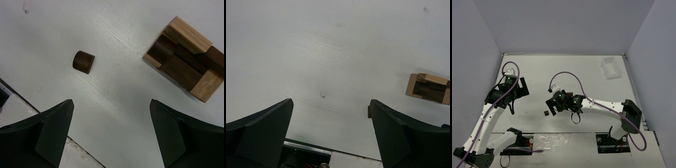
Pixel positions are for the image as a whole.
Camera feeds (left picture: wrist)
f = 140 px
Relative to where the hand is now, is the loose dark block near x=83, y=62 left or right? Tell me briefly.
Left, as far as I can tell.
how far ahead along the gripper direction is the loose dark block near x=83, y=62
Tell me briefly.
It's 3.9 in.
